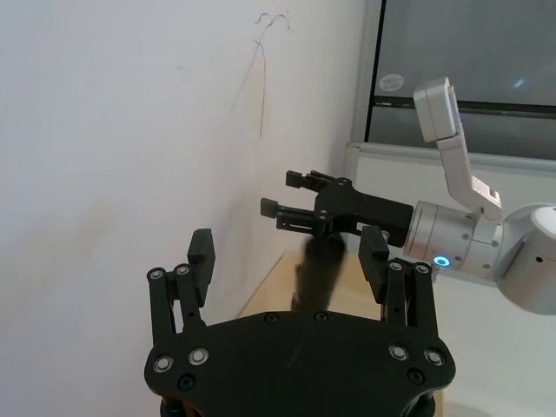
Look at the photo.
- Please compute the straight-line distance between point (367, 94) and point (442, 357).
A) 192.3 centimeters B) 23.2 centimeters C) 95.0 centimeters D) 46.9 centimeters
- C)
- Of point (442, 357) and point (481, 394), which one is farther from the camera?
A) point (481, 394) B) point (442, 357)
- A)
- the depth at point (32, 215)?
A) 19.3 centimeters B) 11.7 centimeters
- A)
